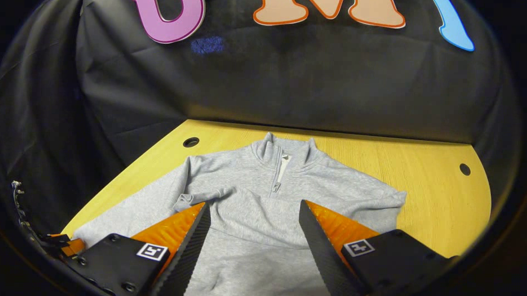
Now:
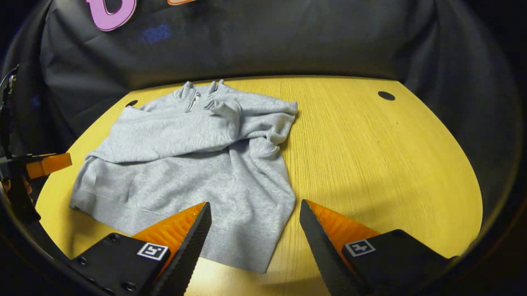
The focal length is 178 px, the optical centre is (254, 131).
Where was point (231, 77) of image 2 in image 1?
[319, 131]
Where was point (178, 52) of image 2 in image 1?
[259, 89]
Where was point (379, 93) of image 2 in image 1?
[460, 166]
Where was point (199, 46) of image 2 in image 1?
[290, 87]
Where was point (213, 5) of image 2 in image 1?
[313, 35]
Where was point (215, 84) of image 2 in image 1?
[310, 148]
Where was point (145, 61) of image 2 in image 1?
[211, 92]
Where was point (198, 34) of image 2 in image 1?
[290, 72]
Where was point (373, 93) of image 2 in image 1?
[456, 167]
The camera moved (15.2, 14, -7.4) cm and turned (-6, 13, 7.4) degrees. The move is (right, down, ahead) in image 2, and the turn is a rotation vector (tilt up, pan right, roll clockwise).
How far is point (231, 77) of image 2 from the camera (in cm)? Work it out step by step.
Same point in image 1: (319, 131)
Lens distortion: too large to triangulate
Estimated depth ~ 59.6 cm
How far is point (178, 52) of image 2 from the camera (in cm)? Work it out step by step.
Same point in image 1: (259, 89)
Lens distortion: too large to triangulate
Estimated depth ~ 51.6 cm
